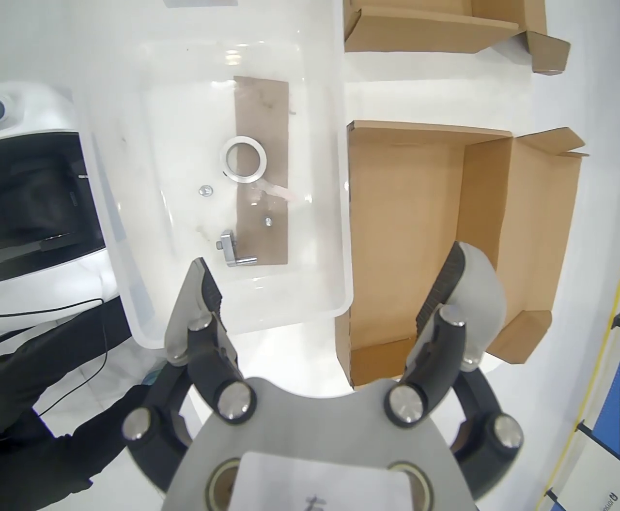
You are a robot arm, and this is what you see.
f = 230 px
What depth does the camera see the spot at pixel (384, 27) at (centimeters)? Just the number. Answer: 22.2
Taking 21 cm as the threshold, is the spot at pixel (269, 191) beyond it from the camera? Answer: yes
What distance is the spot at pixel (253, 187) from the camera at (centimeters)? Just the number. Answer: 27.4
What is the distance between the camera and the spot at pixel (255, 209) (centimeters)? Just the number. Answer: 28.1
